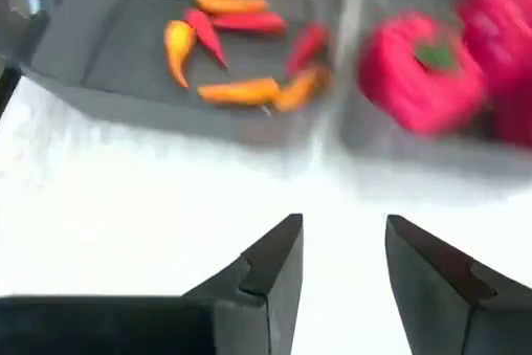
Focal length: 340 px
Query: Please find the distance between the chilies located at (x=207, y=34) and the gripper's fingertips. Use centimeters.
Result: I'd put it at 22.4 cm.
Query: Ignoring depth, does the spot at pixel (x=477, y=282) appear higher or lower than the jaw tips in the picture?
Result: The spot at pixel (x=477, y=282) is lower in the picture.
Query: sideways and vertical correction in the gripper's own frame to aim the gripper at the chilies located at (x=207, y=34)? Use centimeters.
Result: Shift 9.6 cm left and 6.1 cm up.
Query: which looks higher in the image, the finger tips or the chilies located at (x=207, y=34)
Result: In the image, the chilies located at (x=207, y=34) appears higher than the finger tips.
